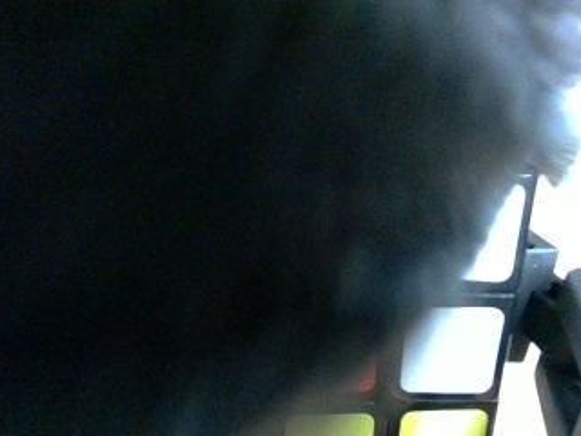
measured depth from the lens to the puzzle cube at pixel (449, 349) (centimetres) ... 7.3
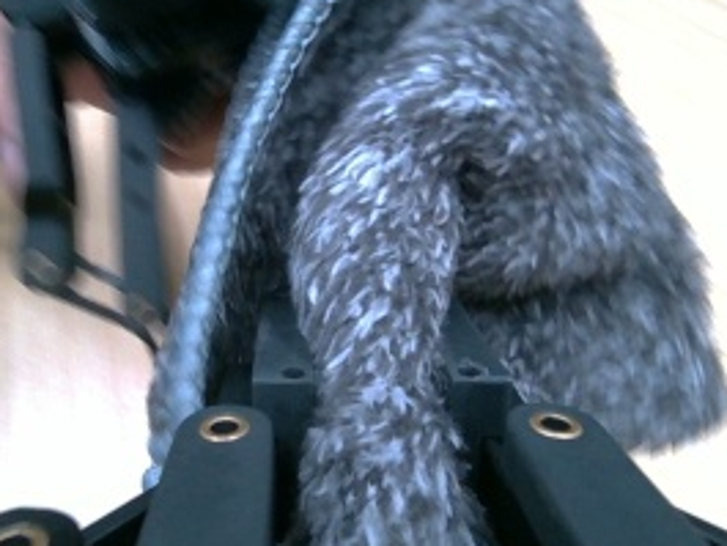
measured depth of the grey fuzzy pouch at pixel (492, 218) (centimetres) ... 9.1
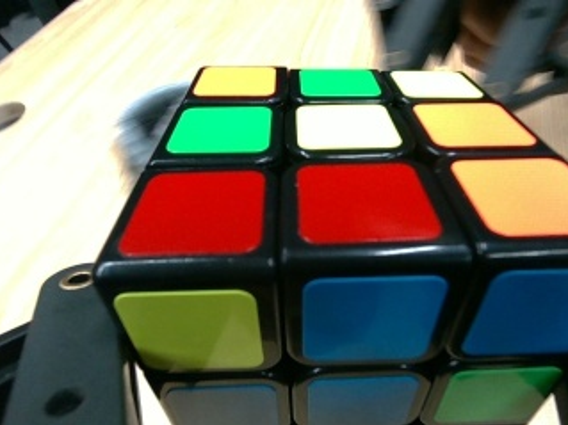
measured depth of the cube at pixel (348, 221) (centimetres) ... 5.5
